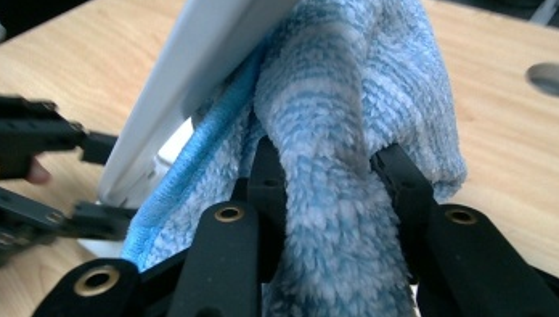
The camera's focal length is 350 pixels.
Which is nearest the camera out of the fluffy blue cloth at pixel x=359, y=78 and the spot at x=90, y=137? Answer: the fluffy blue cloth at pixel x=359, y=78
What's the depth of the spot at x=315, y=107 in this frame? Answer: 8.4 centimeters
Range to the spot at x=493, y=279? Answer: 5.4 centimeters
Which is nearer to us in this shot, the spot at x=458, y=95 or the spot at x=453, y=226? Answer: the spot at x=453, y=226
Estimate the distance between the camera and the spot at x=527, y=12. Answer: 147.8 centimeters
